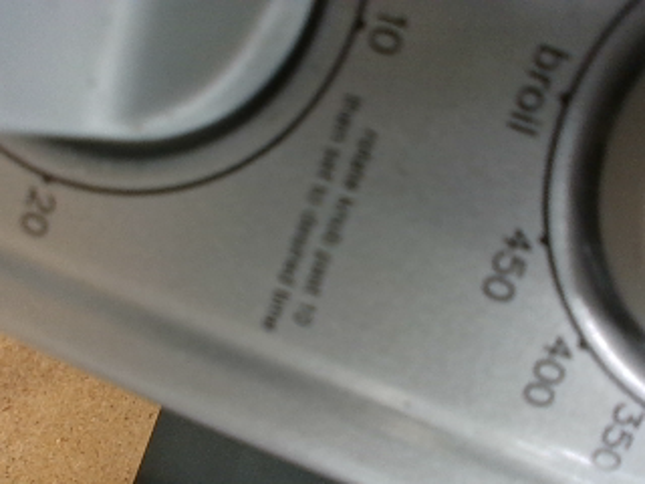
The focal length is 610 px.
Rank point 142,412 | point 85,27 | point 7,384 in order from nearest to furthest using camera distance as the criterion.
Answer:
point 85,27
point 7,384
point 142,412

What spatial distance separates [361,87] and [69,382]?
0.30m

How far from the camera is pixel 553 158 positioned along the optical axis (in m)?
0.05

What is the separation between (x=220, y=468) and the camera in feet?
1.47

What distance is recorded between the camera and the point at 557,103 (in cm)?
4.9

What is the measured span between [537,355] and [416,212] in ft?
0.05

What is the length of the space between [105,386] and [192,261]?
0.33 metres

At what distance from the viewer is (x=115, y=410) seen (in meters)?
0.38

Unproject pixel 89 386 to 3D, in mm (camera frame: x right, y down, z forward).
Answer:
(-130, 78, 332)

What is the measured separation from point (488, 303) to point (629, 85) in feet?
0.07

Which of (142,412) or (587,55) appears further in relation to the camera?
(142,412)

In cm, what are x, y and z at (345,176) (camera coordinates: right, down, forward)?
(0.1, -0.5, 5.1)

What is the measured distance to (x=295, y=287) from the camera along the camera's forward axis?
53 mm

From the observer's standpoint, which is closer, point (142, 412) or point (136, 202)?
point (136, 202)

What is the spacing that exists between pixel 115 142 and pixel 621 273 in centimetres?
4.3

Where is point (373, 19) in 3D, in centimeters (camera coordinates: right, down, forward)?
(0.3, -1.8, 5.0)

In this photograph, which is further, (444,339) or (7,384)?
(7,384)

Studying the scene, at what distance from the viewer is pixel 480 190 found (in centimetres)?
5.0

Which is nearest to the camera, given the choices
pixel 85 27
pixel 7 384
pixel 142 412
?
pixel 85 27

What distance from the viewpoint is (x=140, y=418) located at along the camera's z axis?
0.42 m

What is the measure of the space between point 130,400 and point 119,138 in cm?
37.2

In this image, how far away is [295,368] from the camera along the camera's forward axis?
54 millimetres

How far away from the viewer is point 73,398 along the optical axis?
0.32 metres
